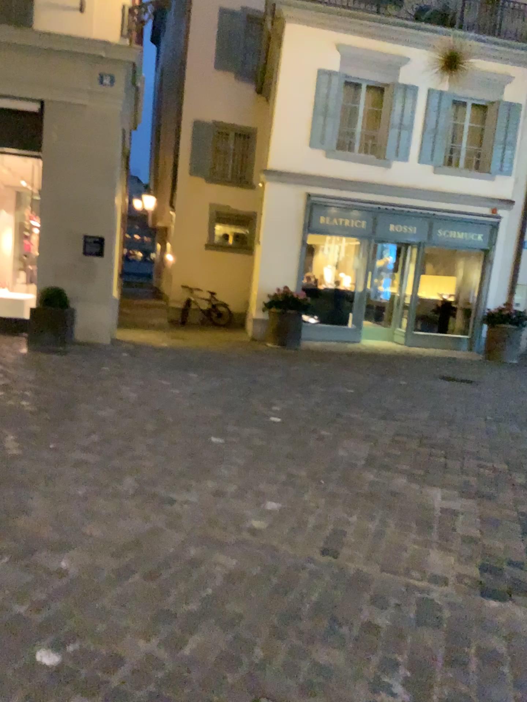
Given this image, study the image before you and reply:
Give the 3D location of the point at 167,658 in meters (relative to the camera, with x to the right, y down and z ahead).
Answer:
(-0.30, 1.01, 1.87)

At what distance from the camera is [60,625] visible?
6.46 ft

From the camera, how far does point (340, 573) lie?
2547 millimetres

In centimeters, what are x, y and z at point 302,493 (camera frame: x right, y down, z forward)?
(23, 88, 342)

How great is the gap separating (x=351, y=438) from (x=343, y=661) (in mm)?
2679

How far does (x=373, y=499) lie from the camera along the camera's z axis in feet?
11.2

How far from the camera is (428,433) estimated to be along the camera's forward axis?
493 centimetres

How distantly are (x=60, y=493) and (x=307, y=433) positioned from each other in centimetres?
208

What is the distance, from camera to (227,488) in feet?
11.1

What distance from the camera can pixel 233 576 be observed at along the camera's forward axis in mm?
2426

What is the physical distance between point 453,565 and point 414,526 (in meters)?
0.39

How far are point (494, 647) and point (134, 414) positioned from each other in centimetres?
322

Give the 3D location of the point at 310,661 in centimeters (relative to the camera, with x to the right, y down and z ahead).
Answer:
(16, 106, 194)

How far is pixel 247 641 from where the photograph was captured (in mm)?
2006

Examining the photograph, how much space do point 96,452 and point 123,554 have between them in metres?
1.36

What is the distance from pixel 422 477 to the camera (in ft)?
12.7

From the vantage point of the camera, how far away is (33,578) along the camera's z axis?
7.36ft
